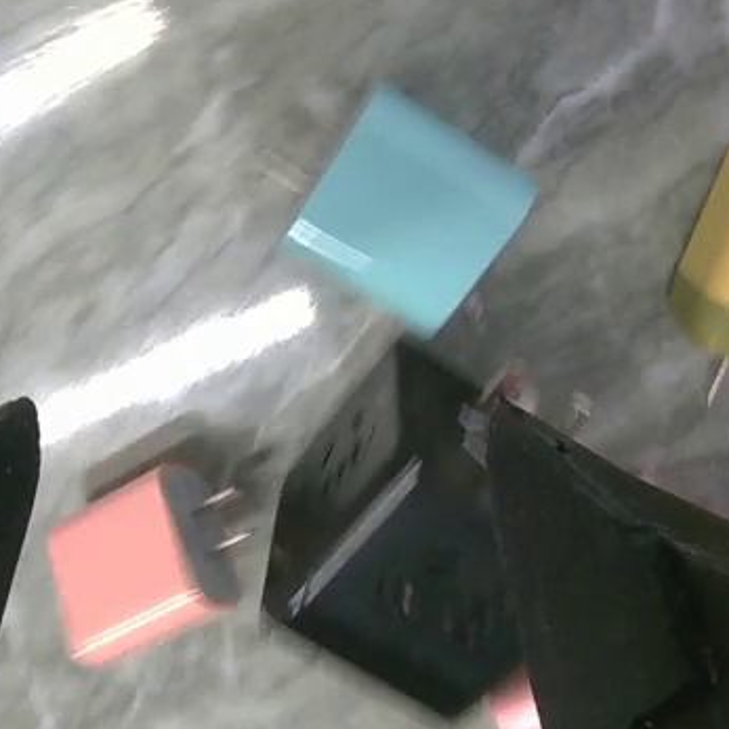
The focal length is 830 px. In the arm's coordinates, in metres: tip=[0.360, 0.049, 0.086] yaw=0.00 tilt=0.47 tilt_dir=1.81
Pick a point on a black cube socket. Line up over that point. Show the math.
Black cube socket: at (385, 576)
Where the gripper would land: (303, 277)
Error right in the picture ≈ 0.024 m
Error up in the picture ≈ -0.046 m
Picture right, in the arm's axes = (cos(yaw), sin(yaw)) = (cos(0.00), sin(0.00)) = (1.000, 0.000)
Picture up, in the arm's axes = (-sin(yaw), cos(yaw)) = (0.000, 1.000)
Move = error right × picture right + error up × picture up = 0.024 × (1.000, 0.000) + (-0.046) × (0.000, 1.000) = (0.024, -0.046) m
New position = tip + move = (0.360, 0.049) + (0.024, -0.046) = (0.384, 0.003) m
Distance to move = √(0.024² + (-0.046)²) = 0.052 m
Lined up before the move (within 0.02 m)? 0.052 ≥ 0.02, so no
